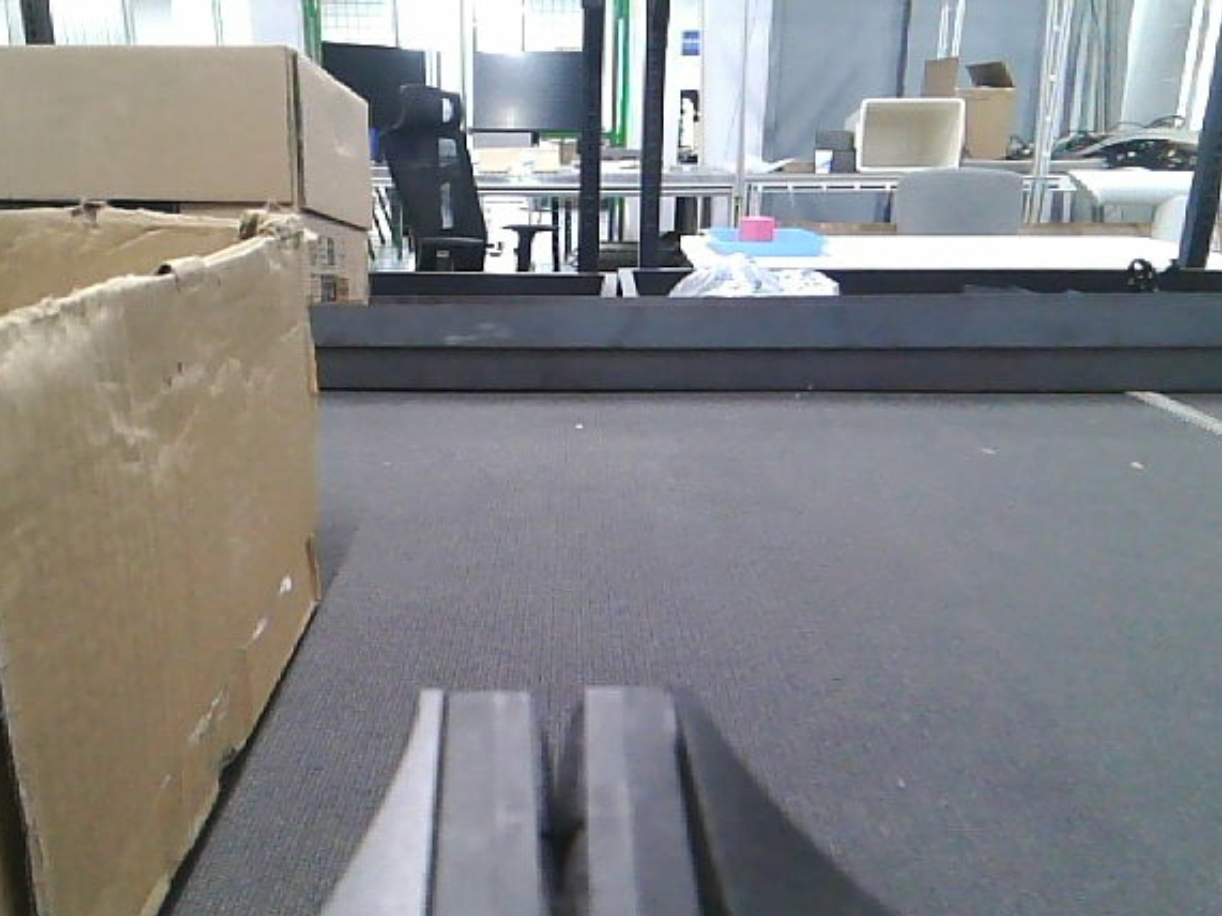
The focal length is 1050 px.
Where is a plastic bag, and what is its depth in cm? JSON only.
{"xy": [803, 279], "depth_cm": 164.8}
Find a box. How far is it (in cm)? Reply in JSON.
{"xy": [95, 587], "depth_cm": 26.6}
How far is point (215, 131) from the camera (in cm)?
91.3
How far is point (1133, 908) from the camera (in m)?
0.32
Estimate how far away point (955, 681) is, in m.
0.46
